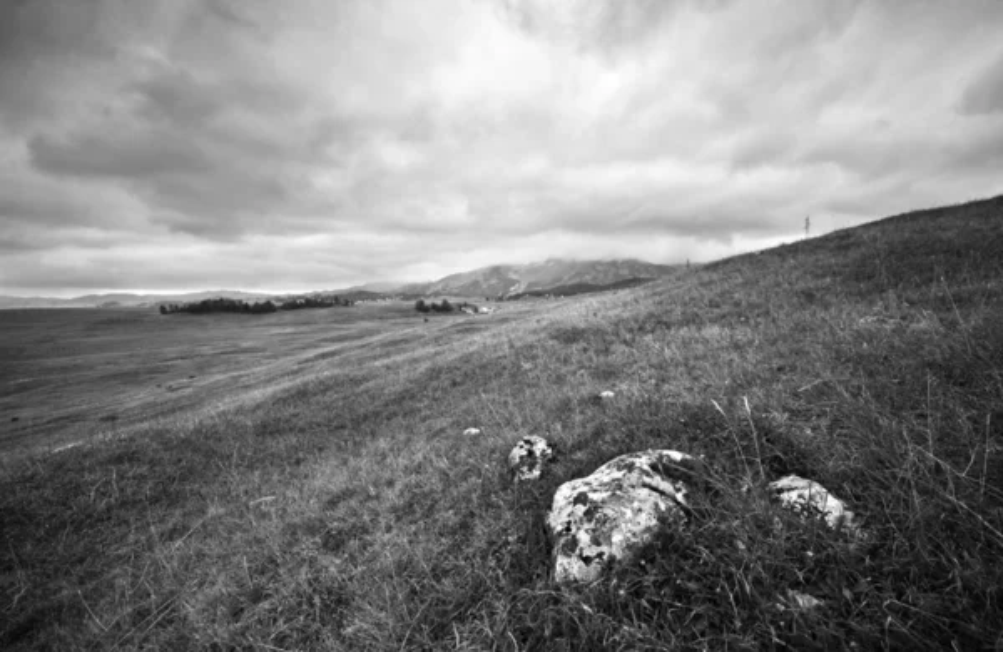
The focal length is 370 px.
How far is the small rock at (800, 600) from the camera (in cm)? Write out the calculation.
Edges: (778, 598), (823, 603)
Real size ≈ 24.2 cm
Size in pixels = √((823 − 778)² + (603 − 598)²) = 45 px
Distance from the camera = focal length × real size ÷ size in pixels = 370 × 24.2 ÷ 45 = 199.0 cm
